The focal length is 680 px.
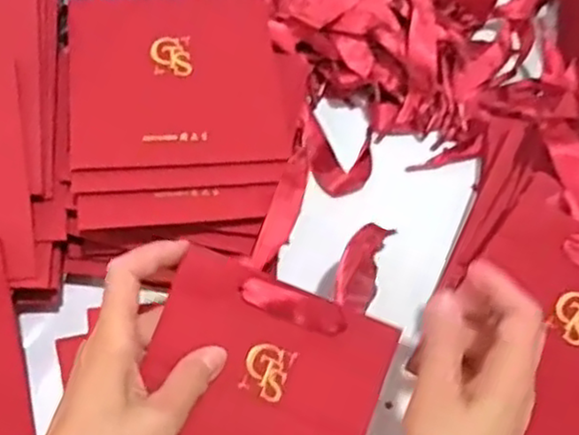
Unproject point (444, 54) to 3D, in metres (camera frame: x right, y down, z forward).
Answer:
(0.114, -0.122, 0.564)

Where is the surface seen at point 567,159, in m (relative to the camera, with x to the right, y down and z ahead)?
(0.173, -0.034, 0.474)

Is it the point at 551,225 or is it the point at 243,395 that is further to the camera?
the point at 551,225

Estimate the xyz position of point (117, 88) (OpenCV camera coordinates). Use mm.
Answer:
(-116, -85, 455)

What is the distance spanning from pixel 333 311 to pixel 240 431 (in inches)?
3.47

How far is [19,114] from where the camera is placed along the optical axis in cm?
42.4

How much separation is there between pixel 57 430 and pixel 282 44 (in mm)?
331

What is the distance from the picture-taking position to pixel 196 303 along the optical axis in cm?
38.1

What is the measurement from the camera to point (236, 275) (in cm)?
38.8

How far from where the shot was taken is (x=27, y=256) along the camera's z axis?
1.374ft

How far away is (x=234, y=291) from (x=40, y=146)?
0.163 metres

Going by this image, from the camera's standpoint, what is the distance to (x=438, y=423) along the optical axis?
1.182 ft

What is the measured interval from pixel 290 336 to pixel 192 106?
0.169 m

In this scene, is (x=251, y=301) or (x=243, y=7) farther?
(x=243, y=7)

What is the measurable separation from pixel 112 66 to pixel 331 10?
0.175 metres

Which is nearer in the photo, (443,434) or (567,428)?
(443,434)

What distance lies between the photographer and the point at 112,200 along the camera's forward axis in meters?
0.426

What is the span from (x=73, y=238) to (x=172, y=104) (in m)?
0.111

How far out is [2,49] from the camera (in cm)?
42.7

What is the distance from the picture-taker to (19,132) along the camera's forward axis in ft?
1.387

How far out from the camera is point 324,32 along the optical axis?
0.541 m
